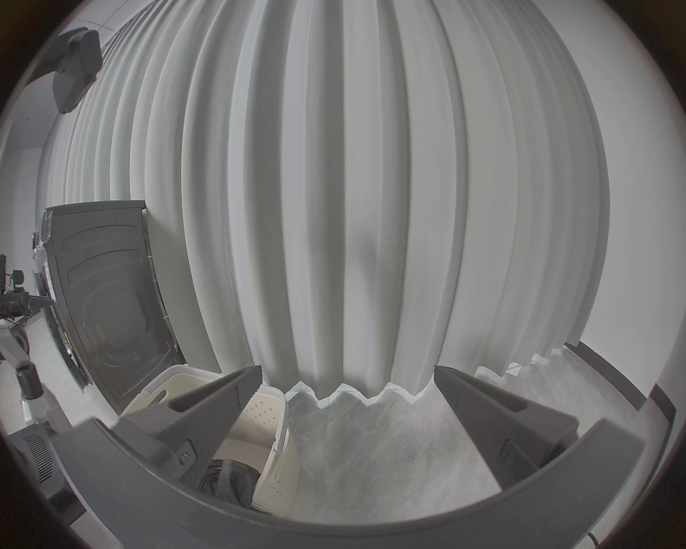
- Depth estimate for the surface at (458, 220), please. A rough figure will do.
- 49 cm
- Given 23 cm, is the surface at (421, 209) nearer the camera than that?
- no
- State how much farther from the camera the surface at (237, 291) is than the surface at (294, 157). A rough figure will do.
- 18 cm
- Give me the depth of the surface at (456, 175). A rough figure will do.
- 43 cm
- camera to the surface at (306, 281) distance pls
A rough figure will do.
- 53 cm
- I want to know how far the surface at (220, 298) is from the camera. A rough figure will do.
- 60 cm
